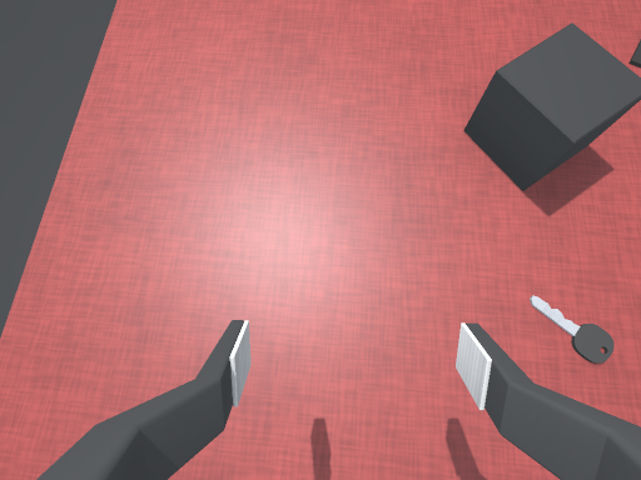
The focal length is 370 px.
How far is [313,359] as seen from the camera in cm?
21.6

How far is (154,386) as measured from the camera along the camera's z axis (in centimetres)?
21.5

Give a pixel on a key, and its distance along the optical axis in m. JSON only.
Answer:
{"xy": [582, 335], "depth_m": 0.210}

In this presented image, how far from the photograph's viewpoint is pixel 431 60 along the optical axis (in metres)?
0.28

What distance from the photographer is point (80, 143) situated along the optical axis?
0.888 feet

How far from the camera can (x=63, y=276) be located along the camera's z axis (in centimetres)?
23.9

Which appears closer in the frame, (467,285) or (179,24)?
(467,285)

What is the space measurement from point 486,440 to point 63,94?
1.50 meters

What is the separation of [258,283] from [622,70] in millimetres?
238

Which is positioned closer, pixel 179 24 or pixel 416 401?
pixel 416 401

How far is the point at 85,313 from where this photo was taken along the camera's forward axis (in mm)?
230

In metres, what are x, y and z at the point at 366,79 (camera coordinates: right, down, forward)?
(0.034, -0.121, 0.277)

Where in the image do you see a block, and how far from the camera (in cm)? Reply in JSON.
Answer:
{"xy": [551, 104], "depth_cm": 19.5}

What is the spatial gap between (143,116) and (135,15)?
0.10 meters

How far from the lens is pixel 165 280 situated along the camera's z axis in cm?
23.5

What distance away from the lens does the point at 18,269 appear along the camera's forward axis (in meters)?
1.02

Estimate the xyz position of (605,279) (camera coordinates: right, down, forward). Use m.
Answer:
(0.172, 0.024, 0.222)

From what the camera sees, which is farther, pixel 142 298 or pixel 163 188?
pixel 163 188

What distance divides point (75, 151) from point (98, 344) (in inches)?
5.60
